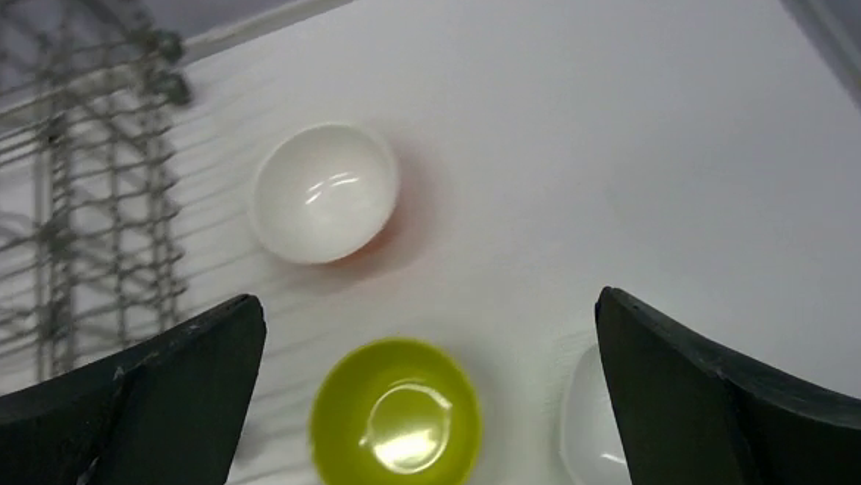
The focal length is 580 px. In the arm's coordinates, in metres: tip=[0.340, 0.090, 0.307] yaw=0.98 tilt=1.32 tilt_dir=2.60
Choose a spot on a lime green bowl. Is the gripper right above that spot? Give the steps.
Lime green bowl: at (395, 422)
Where the gripper would land: (521, 429)
Error right in the image ≈ -0.087 m
Error up in the image ≈ 0.006 m
Image right, in the arm's axes = (cos(yaw), sin(yaw)) = (cos(0.98), sin(0.98)) = (0.557, 0.830)
Image up, in the arm's axes = (-sin(yaw), cos(yaw)) = (-0.830, 0.557)
Move = error right * image right + error up * image up = -0.087 * (0.557, 0.830) + 0.006 * (-0.830, 0.557) = (-0.053, -0.069) m
Target = tip + move = (0.340, 0.090) + (-0.053, -0.069) = (0.287, 0.021) m
Distance to move = sqrt((-0.053)^2 + (-0.069)^2) = 0.087 m
Lined up (within 0.02 m)? 0.087 >= 0.02, so no
